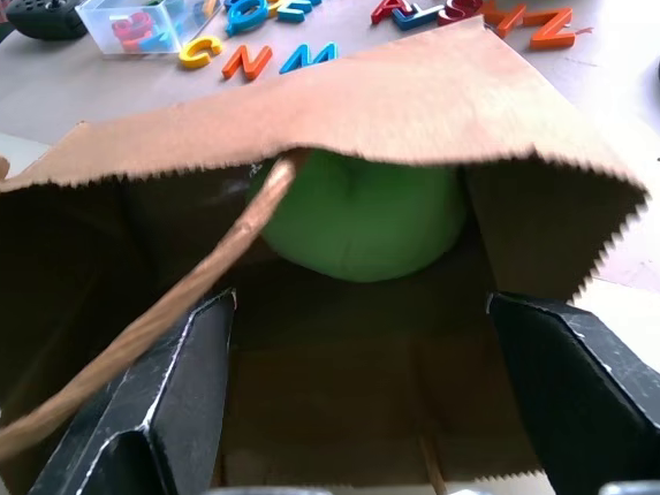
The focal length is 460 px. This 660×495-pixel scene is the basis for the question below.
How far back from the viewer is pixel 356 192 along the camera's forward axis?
13.8cm

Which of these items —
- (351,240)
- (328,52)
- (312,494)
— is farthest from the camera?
(328,52)

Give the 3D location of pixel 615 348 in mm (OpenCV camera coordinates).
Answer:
(43, 15, 68)

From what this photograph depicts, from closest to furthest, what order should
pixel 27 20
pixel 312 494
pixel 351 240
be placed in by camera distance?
pixel 312 494 < pixel 351 240 < pixel 27 20

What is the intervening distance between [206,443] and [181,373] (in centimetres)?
1.5

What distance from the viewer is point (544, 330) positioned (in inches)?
3.13

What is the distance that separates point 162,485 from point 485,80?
107mm

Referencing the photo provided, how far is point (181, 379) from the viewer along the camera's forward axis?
2.59 inches

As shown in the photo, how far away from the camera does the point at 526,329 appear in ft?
0.282

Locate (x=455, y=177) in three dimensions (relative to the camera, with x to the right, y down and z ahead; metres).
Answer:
(0.040, -0.022, 0.145)

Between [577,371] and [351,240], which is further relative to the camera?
[351,240]

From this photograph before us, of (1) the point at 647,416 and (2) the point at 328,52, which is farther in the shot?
(2) the point at 328,52

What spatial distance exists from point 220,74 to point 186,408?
13.26 inches

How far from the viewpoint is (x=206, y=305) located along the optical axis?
82mm

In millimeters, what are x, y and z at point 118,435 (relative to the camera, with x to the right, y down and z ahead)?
(-26, 24, 56)

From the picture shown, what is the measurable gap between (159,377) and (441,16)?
0.330 meters

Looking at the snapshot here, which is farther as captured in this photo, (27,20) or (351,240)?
(27,20)

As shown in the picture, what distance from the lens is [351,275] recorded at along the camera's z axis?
0.491ft

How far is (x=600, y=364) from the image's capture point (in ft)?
0.216

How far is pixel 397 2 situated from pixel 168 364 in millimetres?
362

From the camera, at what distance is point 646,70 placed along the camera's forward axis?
9.95 inches

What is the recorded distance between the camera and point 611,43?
0.273 meters
